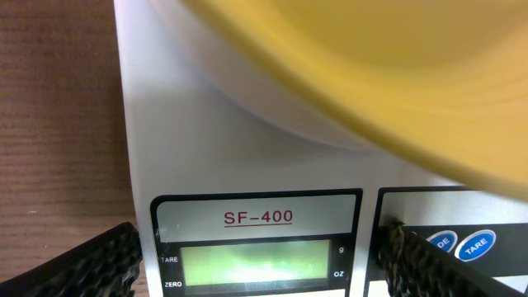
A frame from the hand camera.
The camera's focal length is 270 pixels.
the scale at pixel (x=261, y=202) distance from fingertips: 0.8 in
